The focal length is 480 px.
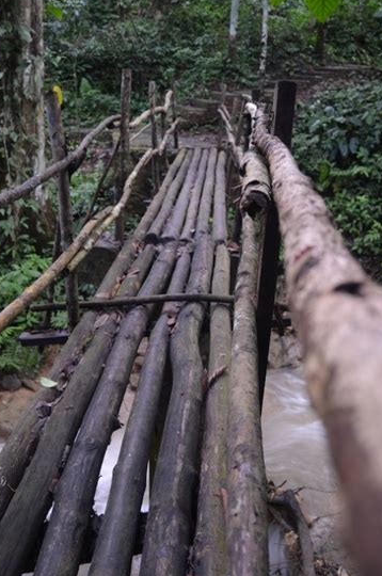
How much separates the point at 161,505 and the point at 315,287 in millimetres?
1245

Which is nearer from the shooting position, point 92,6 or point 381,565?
point 381,565

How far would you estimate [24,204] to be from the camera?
4639mm

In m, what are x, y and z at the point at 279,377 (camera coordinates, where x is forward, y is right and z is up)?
(4.97, 0.92, -0.93)

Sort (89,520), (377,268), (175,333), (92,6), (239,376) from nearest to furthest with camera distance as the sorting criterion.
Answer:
(239,376) → (89,520) → (175,333) → (377,268) → (92,6)

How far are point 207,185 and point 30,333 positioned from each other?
11.1ft

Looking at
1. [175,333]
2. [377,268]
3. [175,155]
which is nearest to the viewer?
[175,333]

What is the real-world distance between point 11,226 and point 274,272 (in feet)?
11.2

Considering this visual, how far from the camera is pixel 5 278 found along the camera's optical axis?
4169 millimetres

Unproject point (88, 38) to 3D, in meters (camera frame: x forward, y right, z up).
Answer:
(12.21, -2.55, 6.18)

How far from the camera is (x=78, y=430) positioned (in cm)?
182

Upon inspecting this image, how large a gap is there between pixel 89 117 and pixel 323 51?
23.4ft

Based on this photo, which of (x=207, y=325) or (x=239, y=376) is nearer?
(x=239, y=376)

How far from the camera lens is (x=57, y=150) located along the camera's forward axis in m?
2.29

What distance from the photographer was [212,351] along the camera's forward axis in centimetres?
216

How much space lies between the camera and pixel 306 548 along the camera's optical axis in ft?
7.71

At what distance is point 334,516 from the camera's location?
9.30ft

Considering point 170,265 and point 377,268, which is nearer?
point 170,265

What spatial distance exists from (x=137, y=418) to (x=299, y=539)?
1251 mm

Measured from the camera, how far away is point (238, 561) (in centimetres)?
74

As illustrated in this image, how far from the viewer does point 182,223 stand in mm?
4196

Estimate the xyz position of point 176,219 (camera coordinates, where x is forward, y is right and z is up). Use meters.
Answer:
(4.17, -0.12, 0.59)

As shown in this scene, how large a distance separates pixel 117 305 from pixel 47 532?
4.40 ft
